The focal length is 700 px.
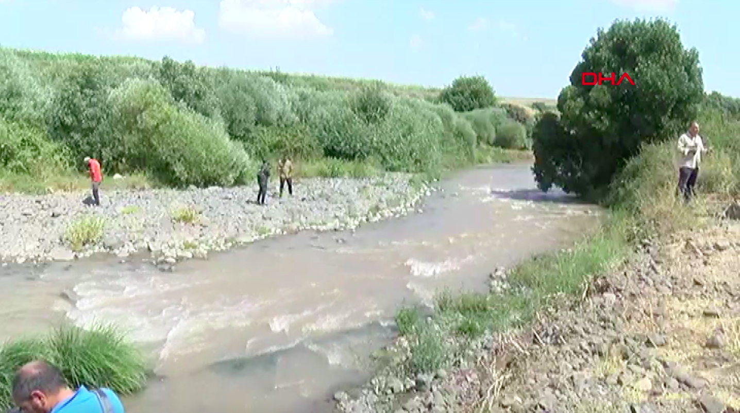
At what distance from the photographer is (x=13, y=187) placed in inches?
1011

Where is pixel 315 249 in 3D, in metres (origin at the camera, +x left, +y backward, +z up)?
(1.49, -19.02, -1.17)

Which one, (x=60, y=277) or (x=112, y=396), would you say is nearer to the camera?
(x=112, y=396)

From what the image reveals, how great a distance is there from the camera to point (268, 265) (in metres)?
17.0

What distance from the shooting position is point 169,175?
29.2 meters

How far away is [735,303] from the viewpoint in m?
9.17

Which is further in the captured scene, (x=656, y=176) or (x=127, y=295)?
(x=656, y=176)

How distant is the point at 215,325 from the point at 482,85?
224 ft

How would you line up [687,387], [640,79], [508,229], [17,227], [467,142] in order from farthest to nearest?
[467,142] → [640,79] → [508,229] → [17,227] → [687,387]

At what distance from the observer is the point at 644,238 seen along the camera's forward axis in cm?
1462

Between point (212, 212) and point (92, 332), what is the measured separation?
12901mm

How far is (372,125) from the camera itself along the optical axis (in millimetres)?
42531

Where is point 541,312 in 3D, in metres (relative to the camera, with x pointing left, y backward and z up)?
(-2.47, -10.07, -1.53)

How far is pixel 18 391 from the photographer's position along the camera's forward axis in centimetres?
405

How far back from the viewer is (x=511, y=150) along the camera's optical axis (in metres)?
66.6

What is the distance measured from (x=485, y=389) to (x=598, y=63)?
24.8m

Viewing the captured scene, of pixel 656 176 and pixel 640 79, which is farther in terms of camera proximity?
pixel 640 79

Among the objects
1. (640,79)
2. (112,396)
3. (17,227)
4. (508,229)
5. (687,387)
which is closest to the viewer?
(112,396)

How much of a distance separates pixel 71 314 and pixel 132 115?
18.3m

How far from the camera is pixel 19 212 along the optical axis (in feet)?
66.7

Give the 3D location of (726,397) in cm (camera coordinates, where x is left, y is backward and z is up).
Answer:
(-319, -626, -171)

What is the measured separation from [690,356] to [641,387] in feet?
3.81

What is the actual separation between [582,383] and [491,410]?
0.99 m
